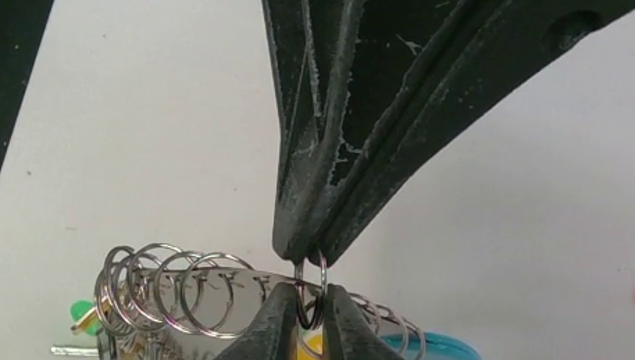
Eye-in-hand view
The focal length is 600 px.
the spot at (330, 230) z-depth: 0.129 metres
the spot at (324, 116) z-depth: 0.117 metres
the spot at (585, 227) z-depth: 0.432 metres
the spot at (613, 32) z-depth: 0.525 metres
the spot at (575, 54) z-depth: 0.496 metres
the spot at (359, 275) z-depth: 0.353 metres
